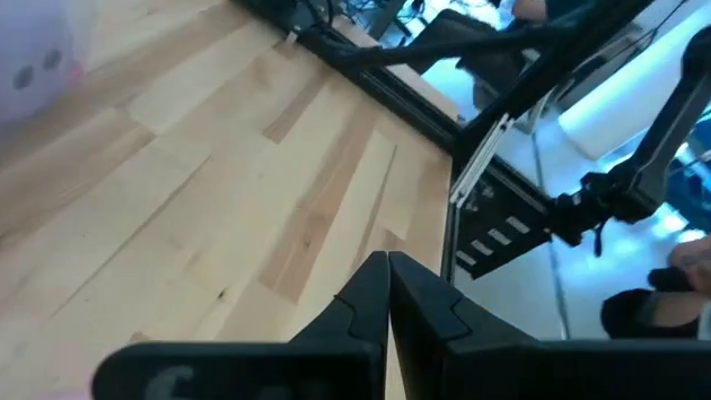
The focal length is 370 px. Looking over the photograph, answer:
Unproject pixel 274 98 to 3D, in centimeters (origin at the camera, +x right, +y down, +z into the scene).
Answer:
(-9.6, -12.1, 43.8)

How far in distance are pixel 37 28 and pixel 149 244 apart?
154 millimetres

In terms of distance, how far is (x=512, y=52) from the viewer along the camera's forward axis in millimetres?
481

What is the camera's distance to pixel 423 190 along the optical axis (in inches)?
19.69

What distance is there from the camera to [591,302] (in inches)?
93.86

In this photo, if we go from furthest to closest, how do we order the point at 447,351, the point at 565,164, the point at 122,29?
the point at 565,164
the point at 122,29
the point at 447,351

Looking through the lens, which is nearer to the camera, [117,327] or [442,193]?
[117,327]

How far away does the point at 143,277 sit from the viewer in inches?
9.93

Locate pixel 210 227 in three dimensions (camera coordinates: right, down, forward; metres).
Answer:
(-0.119, 0.023, 0.300)

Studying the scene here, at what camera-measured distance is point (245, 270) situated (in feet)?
0.970

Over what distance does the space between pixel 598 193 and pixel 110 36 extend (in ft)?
2.274

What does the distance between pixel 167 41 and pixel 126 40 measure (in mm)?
41

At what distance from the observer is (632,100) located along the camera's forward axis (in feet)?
11.959

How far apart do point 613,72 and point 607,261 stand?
7.382 ft

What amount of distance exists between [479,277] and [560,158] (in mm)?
3451

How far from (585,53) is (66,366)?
59.2 cm

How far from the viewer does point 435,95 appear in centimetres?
68.0

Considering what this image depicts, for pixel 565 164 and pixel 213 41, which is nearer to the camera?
pixel 213 41

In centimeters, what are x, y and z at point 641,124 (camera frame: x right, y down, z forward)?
(293.3, -76.9, 369.3)

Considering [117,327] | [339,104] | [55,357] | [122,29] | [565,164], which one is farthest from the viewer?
[565,164]

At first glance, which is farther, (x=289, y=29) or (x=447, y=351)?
(x=289, y=29)

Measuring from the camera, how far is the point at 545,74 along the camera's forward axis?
19.18 inches

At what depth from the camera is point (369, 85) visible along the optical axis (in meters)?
0.559
